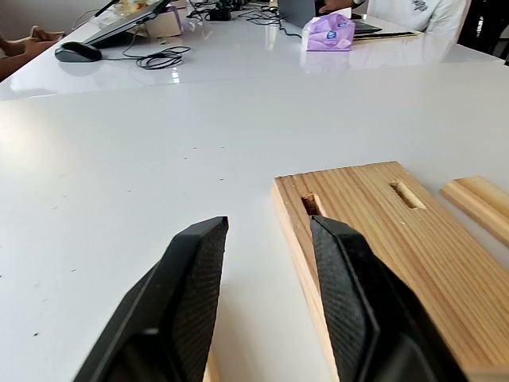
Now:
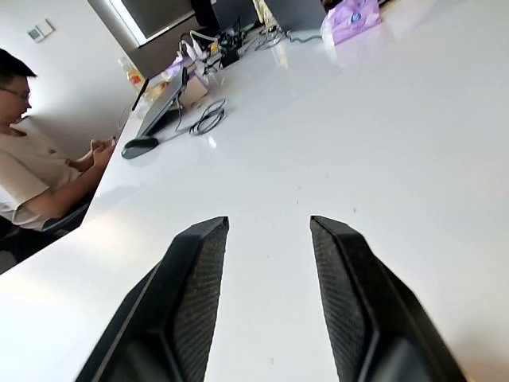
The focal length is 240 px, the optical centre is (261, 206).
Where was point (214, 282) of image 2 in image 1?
on the gripper
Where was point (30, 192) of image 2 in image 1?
out of view
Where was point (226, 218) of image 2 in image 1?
on the gripper
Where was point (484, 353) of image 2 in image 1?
hidden
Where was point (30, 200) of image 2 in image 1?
out of view
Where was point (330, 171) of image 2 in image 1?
[229, 146]
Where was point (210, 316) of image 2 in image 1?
on the gripper
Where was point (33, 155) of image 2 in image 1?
out of view
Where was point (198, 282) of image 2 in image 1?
on the gripper
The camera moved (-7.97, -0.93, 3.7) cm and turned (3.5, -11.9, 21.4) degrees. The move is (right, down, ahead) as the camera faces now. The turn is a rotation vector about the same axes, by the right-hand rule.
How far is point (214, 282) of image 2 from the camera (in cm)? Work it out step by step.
Same point in image 1: it moves with the camera, so can't triangulate
Depth by eye ≈ 8.0 cm
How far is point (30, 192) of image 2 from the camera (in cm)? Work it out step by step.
Same point in image 1: out of view, so can't triangulate
Depth by eye ≈ 82.4 cm
